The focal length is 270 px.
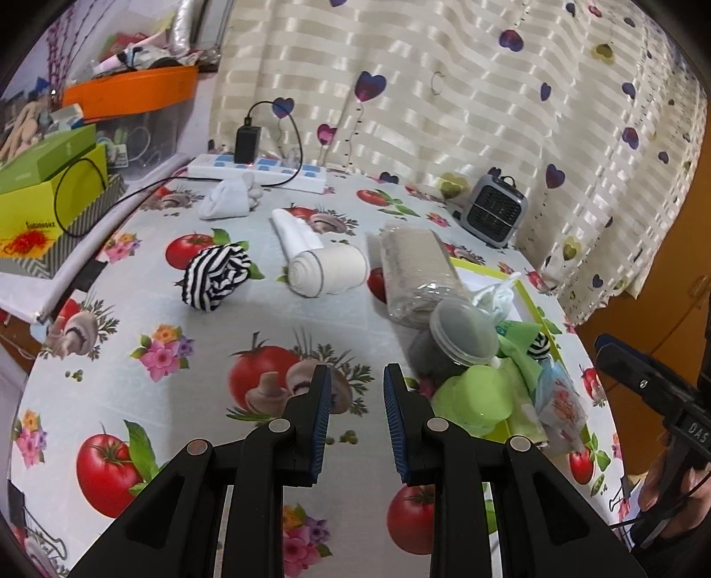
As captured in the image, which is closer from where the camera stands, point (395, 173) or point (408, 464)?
point (408, 464)

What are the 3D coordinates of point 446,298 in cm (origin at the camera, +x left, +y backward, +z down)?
(-8.5, -24.5, -0.3)

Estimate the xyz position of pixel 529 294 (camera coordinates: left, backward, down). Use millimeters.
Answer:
(-334, -447, -15)

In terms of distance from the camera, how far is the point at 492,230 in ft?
1.64

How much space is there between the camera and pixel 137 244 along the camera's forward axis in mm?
252

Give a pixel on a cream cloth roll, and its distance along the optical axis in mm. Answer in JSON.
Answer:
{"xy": [329, 275], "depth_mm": 248}

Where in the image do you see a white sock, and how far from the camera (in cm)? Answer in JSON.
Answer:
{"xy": [229, 201], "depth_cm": 30.5}

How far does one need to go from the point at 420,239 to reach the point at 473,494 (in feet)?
0.91

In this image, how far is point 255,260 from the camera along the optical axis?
11.51 inches

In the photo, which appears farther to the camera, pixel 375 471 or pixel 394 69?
pixel 394 69

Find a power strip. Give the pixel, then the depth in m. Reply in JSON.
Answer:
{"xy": [263, 170], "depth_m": 0.410}

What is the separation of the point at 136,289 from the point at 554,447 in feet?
1.52

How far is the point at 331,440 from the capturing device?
0.19 meters

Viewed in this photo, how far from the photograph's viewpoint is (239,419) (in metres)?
0.18

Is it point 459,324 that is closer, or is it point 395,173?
point 459,324

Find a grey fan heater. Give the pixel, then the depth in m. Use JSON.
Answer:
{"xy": [493, 213], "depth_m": 0.482}

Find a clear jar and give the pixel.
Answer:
(417, 272)

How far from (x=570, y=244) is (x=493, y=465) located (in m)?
0.83

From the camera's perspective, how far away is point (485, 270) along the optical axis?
37.3 cm

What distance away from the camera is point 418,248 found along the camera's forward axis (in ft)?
0.94

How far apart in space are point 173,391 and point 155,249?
185 millimetres

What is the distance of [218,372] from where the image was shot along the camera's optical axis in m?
0.20

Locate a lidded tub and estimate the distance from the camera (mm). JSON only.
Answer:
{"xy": [462, 333], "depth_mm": 221}
